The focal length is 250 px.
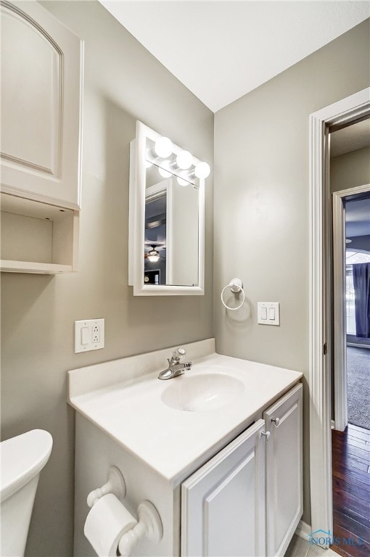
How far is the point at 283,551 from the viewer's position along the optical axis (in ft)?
3.41

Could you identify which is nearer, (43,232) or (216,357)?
(43,232)

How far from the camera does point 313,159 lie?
49.7 inches

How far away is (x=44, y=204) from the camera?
73 cm

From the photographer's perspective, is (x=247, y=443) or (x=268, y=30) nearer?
(x=247, y=443)

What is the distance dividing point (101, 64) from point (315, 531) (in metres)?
2.41

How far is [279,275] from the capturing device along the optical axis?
4.53ft

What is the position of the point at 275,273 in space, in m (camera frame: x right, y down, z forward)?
(0.51, -0.03, 1.39)

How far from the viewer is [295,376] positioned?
1.22 metres

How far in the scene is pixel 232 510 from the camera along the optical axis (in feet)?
2.43

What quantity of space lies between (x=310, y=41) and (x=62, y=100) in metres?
1.29

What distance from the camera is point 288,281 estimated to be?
1348 millimetres

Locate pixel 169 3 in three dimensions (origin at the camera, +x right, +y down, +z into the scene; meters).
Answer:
(-0.07, -1.20, 1.07)

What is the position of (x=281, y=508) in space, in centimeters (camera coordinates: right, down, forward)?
(41, 98, 104)

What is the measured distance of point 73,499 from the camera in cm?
95

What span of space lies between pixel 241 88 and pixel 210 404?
5.99 feet

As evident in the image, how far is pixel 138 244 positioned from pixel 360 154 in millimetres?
2289

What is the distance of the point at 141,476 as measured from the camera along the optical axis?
67 centimetres

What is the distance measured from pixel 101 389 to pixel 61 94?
1043mm

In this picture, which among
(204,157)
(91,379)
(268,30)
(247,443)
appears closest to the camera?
(247,443)

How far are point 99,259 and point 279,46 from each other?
140 centimetres

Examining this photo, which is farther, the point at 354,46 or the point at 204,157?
the point at 204,157

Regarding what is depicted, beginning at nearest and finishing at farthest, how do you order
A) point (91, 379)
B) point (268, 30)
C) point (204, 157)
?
point (91, 379)
point (268, 30)
point (204, 157)
